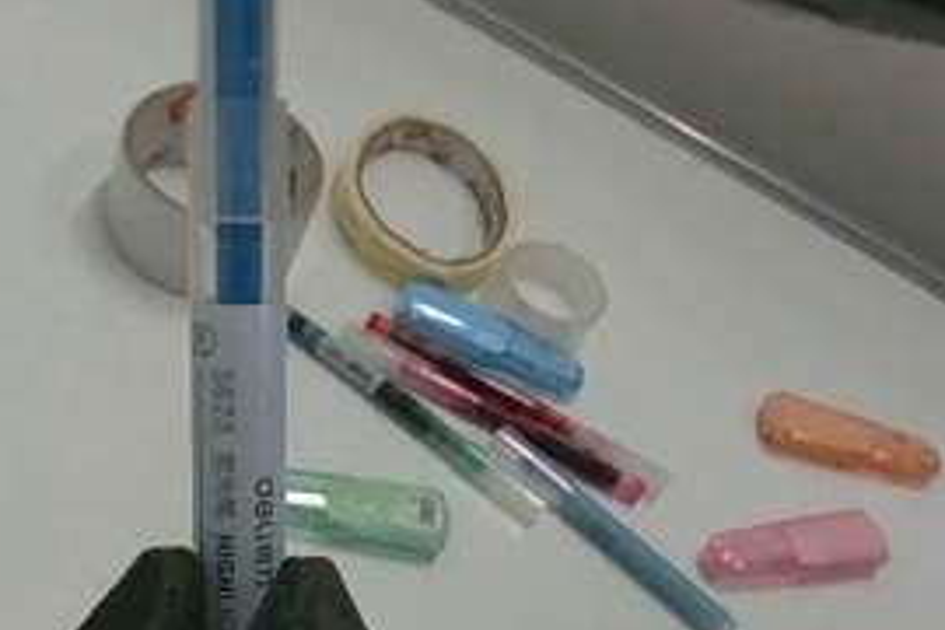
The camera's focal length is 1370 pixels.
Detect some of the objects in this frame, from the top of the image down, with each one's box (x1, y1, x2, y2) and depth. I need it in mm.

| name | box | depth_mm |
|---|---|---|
| clear tape roll | [102, 84, 326, 298] | 545 |
| clear tape roll | [332, 119, 514, 290] | 592 |
| clear tape roll | [483, 242, 609, 350] | 616 |
| blue highlighter | [396, 284, 584, 402] | 573 |
| red pen | [364, 315, 668, 508] | 558 |
| orange highlighter | [756, 392, 942, 486] | 594 |
| green highlighter | [287, 469, 452, 564] | 507 |
| pink highlighter | [700, 511, 889, 588] | 559 |

